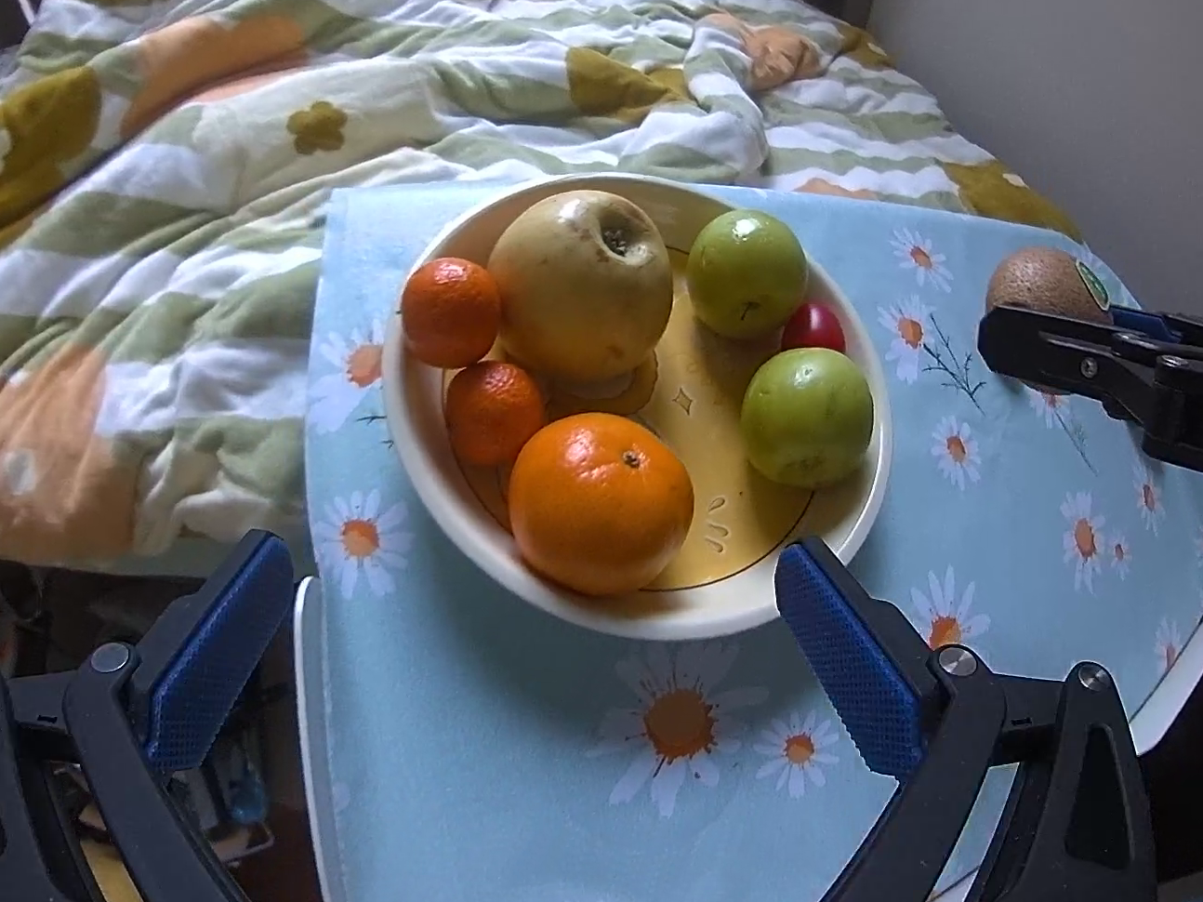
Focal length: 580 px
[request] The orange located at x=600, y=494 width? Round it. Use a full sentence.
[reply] The span of the orange located at x=600, y=494 from edge to edge is 0.06 metres.
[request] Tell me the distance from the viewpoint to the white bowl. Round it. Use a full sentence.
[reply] From the lens, the white bowl is about 0.17 metres away.
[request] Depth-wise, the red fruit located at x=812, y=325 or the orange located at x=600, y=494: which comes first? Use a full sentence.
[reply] When the red fruit located at x=812, y=325 and the orange located at x=600, y=494 are compared by distance to the camera, the closer is the orange.
